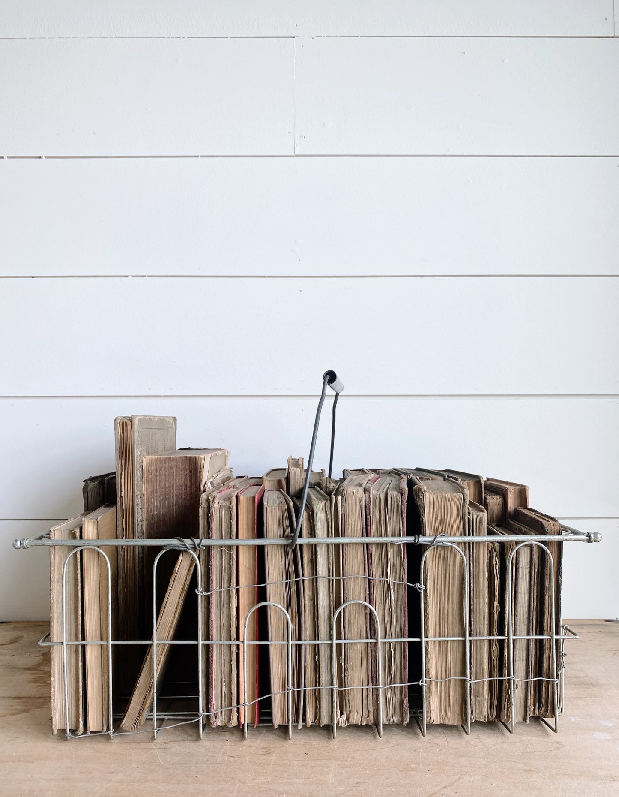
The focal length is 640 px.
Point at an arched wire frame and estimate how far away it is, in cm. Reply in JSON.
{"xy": [334, 640], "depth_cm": 57.4}
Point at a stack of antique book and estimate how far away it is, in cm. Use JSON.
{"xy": [301, 591], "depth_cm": 58.6}
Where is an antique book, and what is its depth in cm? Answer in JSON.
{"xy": [130, 525], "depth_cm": 62.6}
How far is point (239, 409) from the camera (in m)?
0.868
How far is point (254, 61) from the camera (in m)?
0.864
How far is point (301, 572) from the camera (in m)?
0.587
